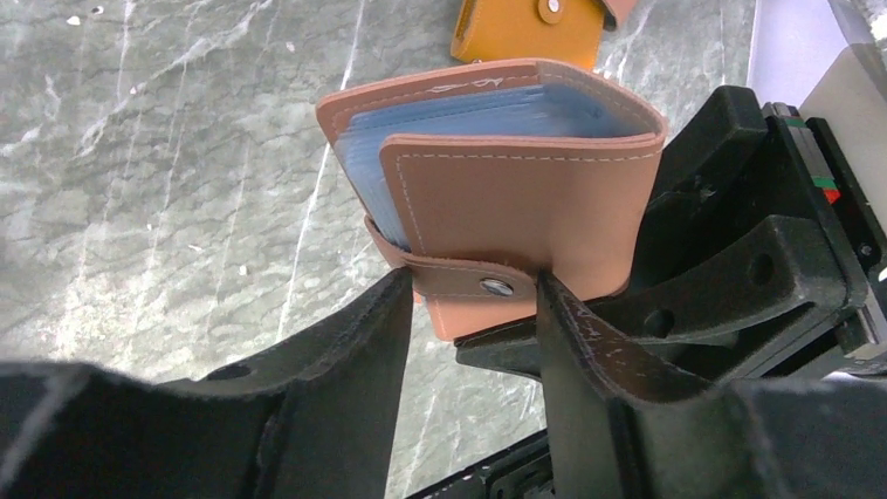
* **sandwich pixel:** not in this picture
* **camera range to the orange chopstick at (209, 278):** orange chopstick not found
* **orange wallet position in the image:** (515, 13)
